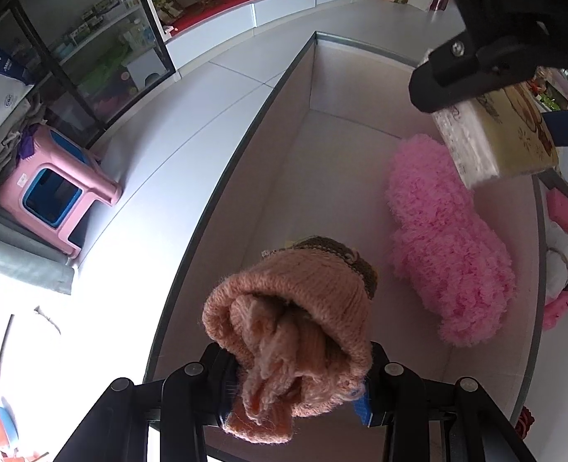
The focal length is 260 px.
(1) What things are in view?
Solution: A knitted brownish-pink item in a black gripper, a fluffy bright pink item, a large open bin, a small box, a pink stool and a tiled floor are in view.
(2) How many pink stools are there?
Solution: There is one pink stool.
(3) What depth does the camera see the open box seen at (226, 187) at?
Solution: about 11.4 cm
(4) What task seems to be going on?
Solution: Sorting items into or out of a bin
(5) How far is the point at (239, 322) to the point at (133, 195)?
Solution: about 92.1 cm
